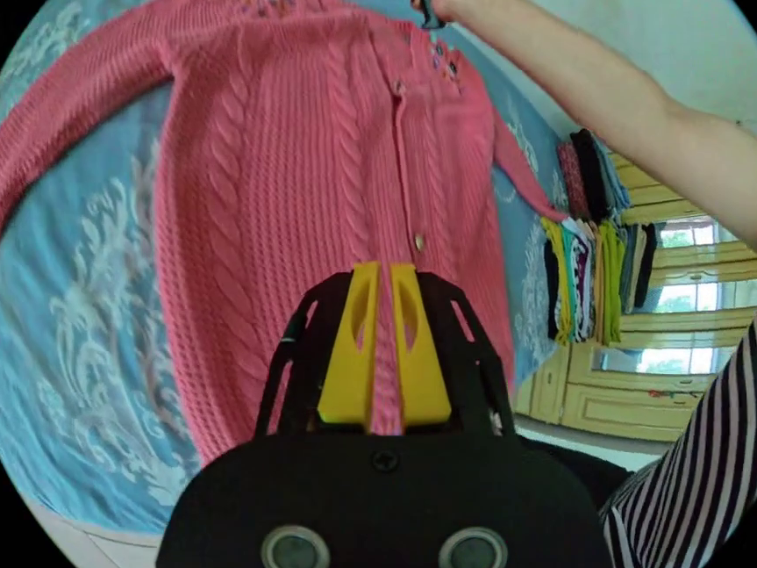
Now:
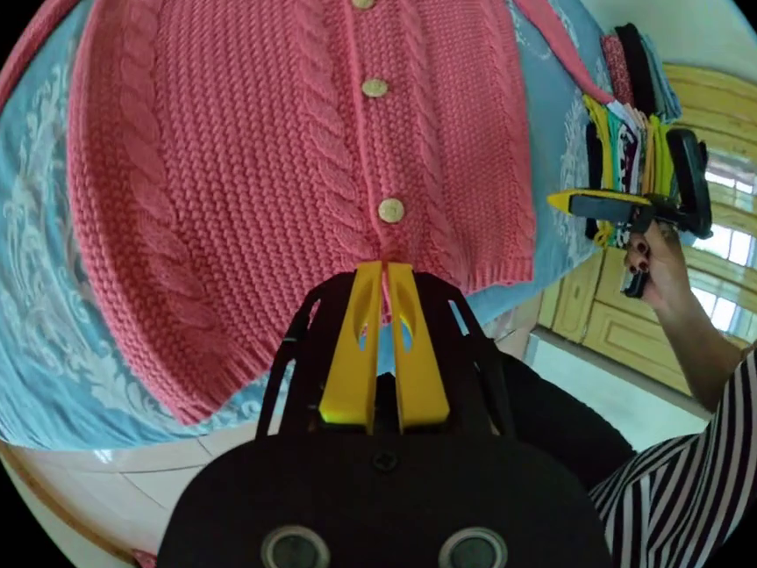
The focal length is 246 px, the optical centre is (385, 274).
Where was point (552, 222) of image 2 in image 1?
[517, 337]
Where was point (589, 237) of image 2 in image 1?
[551, 338]
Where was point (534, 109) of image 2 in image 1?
[502, 252]
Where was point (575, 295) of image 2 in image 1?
[549, 381]
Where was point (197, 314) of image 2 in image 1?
hidden
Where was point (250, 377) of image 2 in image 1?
hidden
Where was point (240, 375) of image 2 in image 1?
hidden
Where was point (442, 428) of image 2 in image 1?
on the gripper
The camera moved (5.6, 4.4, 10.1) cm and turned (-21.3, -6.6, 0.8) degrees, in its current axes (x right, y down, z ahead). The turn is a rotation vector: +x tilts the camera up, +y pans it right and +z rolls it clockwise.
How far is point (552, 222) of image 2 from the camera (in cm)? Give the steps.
Match in image 1: (517, 337)
Lens distortion: too large to triangulate
Estimated depth ~ 37.0 cm
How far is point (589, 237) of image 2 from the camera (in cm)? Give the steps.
Match in image 1: (551, 338)
Lens distortion: too large to triangulate
Estimated depth ~ 48.0 cm
